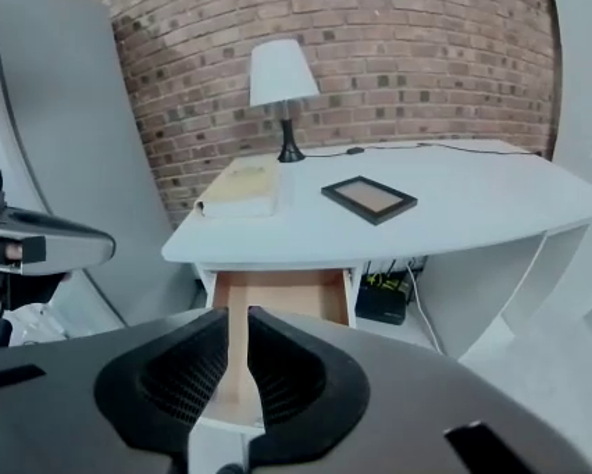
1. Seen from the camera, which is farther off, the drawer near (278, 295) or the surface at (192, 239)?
drawer near (278, 295)
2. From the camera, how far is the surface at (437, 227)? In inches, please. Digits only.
12.9
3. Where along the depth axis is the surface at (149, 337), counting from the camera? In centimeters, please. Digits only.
6.3
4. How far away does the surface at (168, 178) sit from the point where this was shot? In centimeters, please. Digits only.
81.4
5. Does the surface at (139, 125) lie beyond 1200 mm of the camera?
No
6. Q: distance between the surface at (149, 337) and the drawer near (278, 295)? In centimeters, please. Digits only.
47.3
